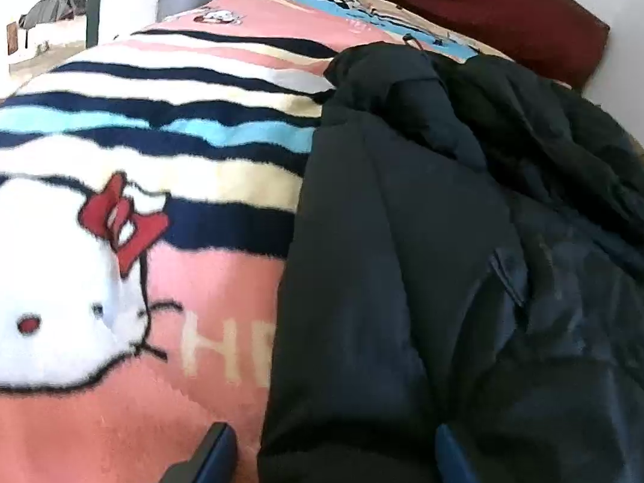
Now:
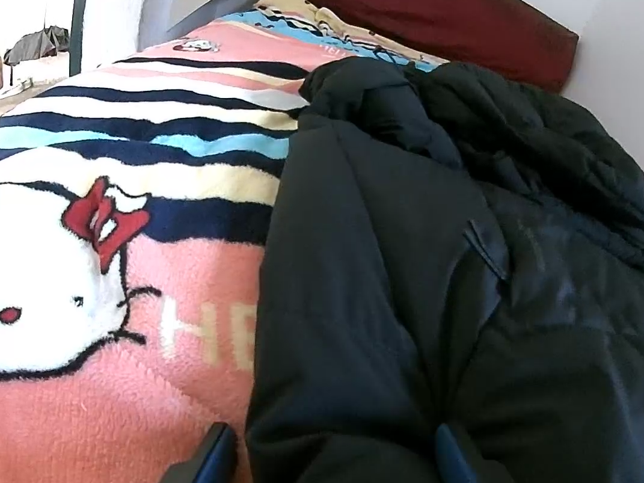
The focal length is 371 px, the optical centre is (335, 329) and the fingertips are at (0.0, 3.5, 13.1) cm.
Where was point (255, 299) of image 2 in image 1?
[275, 316]
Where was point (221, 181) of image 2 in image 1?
[242, 182]
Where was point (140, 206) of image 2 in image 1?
[159, 207]
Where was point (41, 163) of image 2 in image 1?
[56, 153]
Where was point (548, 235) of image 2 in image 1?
[567, 260]
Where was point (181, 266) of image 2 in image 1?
[203, 278]
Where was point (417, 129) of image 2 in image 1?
[444, 128]
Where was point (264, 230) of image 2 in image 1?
[286, 241]
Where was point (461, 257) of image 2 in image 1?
[482, 282]
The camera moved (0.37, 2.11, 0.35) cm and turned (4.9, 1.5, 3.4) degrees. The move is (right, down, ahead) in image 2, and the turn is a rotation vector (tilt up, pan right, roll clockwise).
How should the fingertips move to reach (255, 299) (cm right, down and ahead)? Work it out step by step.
Match in image 1: (275, 316)
Lens distortion: small
Without the rotation = (275, 316) rotated by (-4.9, -1.5, -3.4) degrees = (265, 352)
Parallax in y = 352 - 299 = 53 px
Pixels from centre = 352 - 329 = 23 px
Depth = (focal length * move down - pixels from centre * move ahead) / parallax = (371 * 2.11 - 23 * 0.35) / 53 = (782.81 - 8.05) / 53 = 774.76 / 53 = 14.6 cm
Right of the camera = (x - centre x) * depth / focal length = (255 - 335) * 14.6 / 371 = -3.1 cm
Down from the camera = (y - centre y) * depth / focal length = (299 - 329) * 14.6 / 371 = -1.2 cm
Offset = (right, down, depth) - fingertips = (-3.1, -1.2, 14.6) - (0.0, 3.5, 13.1) = (-3.1, -4.7, 1.5) cm
Would closing now pinch that exact spot? no
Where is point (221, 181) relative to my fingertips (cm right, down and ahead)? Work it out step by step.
Match in image 1: (242, 182)
Lens distortion: large, but it has little effect on this depth
Without the rotation = (242, 182) rotated by (-4.9, -1.5, -3.4) degrees = (227, 223)
Parallax in y = 223 - 181 = 42 px
Pixels from centre = 223 - 329 = -106 px
Depth = (focal length * move down - pixels from centre * move ahead) / parallax = (371 * 2.11 - (-106) * 0.35) / 42 = (782.81 - (-37.1)) / 42 = 819.91 / 42 = 19.5 cm
Right of the camera ≈ -6.6 cm
Down from the camera ≈ -8.6 cm
Offset = (right, down, depth) - fingertips = (-6.6, -8.6, 19.5) - (0.0, 3.5, 13.1) = (-6.6, -12.1, 6.4) cm
Would closing now pinch that exact spot? no
